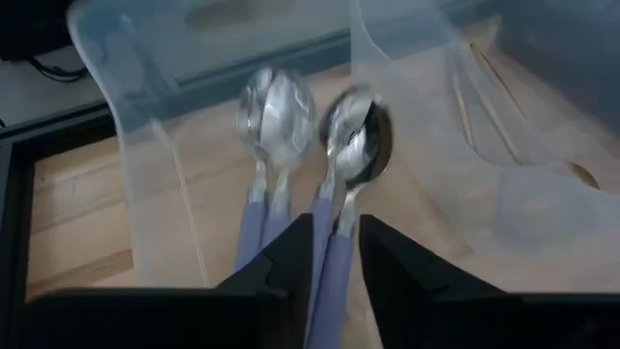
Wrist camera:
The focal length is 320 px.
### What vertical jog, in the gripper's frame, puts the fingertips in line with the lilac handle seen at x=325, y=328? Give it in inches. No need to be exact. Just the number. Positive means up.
-2

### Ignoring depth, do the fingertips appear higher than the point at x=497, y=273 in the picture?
yes

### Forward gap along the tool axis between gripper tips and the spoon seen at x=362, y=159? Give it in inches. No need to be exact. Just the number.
2

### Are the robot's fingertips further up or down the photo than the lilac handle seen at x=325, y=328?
up

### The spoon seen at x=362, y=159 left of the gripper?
no

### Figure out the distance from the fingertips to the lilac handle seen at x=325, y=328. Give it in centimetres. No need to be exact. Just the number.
5

